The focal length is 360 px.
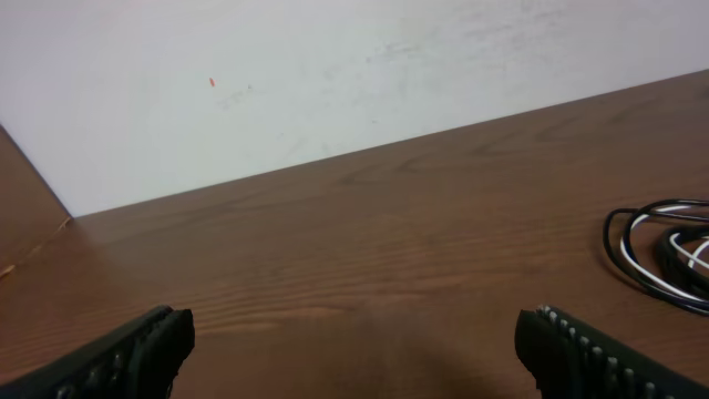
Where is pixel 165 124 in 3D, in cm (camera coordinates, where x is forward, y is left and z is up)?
(57.2, 30.6, 12.1)

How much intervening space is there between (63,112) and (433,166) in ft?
1.890

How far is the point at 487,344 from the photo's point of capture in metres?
0.265

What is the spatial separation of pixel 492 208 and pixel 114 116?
0.576 metres

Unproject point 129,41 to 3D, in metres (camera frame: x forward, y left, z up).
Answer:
(0.510, 0.327, 0.227)

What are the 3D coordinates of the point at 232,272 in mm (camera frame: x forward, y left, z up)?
(409, 143, -82)

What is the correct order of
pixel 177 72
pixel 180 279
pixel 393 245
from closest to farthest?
pixel 393 245, pixel 180 279, pixel 177 72

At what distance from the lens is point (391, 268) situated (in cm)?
35.6

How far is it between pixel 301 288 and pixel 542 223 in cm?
25.1

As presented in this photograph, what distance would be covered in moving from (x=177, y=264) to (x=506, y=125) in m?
0.522

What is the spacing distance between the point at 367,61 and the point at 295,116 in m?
0.141

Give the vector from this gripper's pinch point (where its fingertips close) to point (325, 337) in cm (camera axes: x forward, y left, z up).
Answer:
(20.8, 2.6, -8.2)

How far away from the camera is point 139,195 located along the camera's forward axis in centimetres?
63.5

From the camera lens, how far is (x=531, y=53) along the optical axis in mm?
553

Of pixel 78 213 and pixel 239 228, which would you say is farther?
pixel 78 213

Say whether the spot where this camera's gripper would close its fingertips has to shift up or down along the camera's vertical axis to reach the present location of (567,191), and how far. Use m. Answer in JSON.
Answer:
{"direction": "up", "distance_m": 0.044}

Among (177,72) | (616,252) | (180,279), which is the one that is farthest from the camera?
(177,72)

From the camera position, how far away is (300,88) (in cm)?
55.1

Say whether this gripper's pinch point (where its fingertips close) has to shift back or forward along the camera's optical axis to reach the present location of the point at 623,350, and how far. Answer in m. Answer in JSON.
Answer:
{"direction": "back", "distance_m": 0.026}

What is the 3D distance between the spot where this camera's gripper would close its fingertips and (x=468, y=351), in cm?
20.2

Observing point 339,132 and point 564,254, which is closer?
point 564,254

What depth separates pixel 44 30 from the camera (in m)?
0.500

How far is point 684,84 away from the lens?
0.556 metres

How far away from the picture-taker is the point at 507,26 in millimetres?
530

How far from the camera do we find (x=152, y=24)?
19.71 inches

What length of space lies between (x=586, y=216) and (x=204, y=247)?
44.4cm

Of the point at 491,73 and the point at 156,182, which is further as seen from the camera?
the point at 156,182
